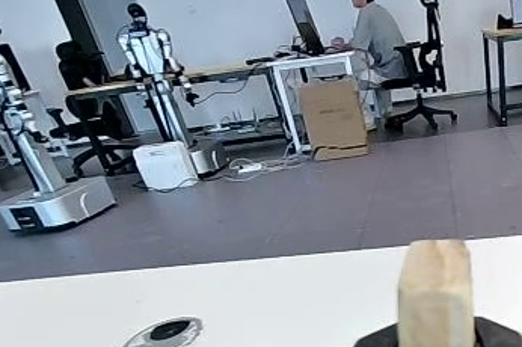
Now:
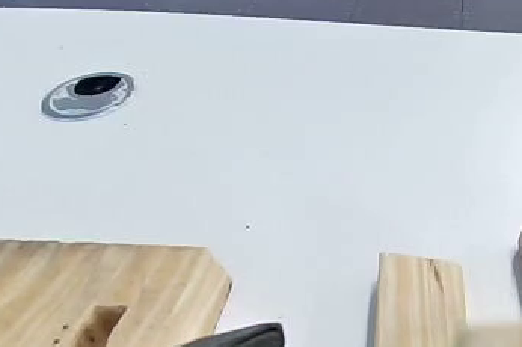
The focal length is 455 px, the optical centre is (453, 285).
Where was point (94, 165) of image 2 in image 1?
out of view
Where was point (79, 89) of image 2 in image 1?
[154, 335]
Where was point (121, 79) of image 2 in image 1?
[191, 321]
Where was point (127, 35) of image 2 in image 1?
[193, 286]
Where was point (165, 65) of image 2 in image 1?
[226, 306]
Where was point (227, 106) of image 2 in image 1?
[281, 332]
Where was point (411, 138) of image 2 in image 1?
hidden
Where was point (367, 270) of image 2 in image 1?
out of view
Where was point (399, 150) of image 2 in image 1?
out of view
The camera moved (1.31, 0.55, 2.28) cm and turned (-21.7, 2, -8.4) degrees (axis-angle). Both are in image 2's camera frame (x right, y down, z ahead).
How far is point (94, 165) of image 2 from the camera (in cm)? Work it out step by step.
In image 1: out of view, so can't triangulate
Estimated depth ≈ 25.9 cm
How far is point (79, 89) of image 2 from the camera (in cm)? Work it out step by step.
In image 1: (154, 335)
Lens distortion: small
Without the rotation = (154, 335) rotated by (21.7, -2, 8.4) degrees = (123, 109)
Shift in x = 123 - 79 = 44 px
Pixels from centre = 123 - 453 = -330 px
Depth = (focal length * move right - pixels from centre * move ahead) / shift = (455 * 1.31 - (-330) * 2.28) / 44 = (596.05 - (-752.4)) / 44 = 1348.45 / 44 = 30.6 cm
